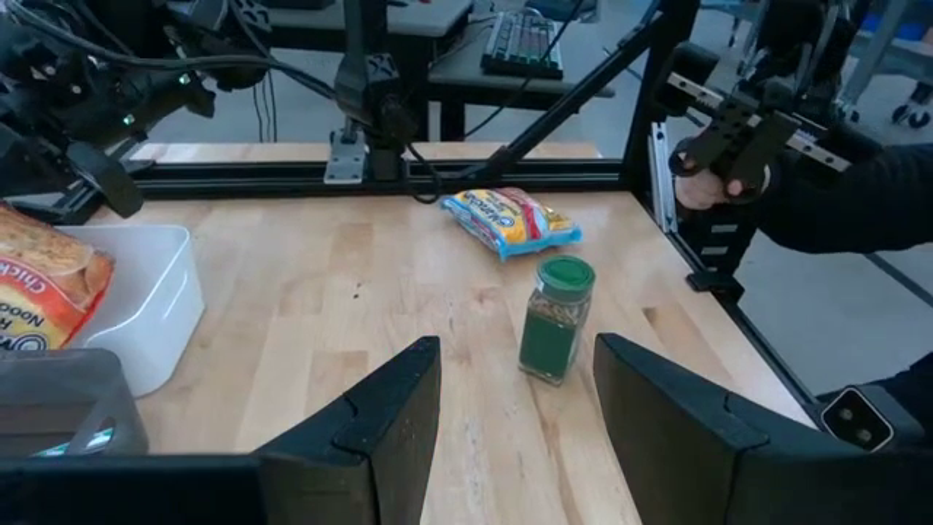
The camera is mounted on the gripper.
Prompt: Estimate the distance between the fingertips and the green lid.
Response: 10.3 inches

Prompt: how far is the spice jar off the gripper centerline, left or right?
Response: 2.2 inches to the right

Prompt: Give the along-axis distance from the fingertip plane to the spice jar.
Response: 9.1 inches

